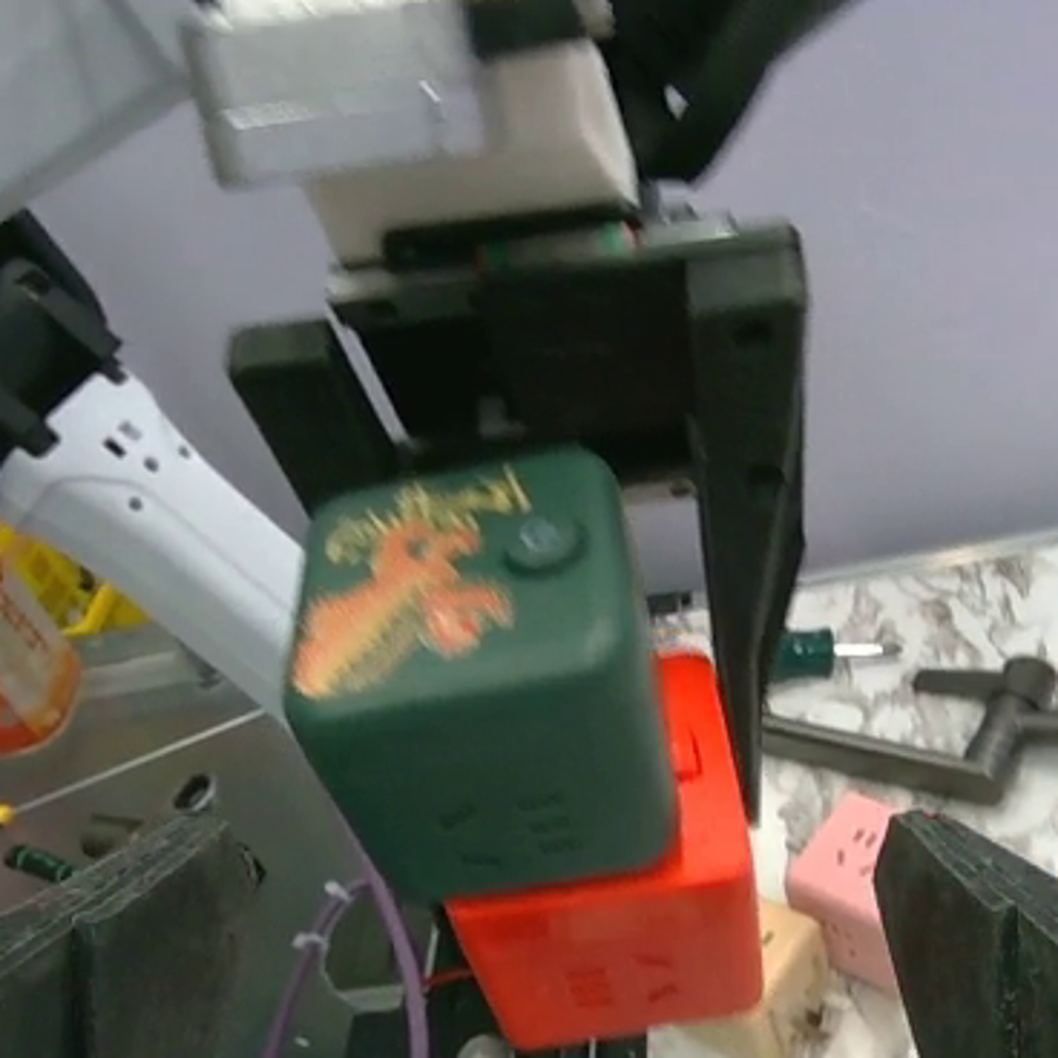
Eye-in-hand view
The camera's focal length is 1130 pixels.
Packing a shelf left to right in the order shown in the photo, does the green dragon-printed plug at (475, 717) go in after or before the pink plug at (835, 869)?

before

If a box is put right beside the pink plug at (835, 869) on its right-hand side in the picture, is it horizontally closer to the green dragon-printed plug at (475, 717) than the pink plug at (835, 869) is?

no

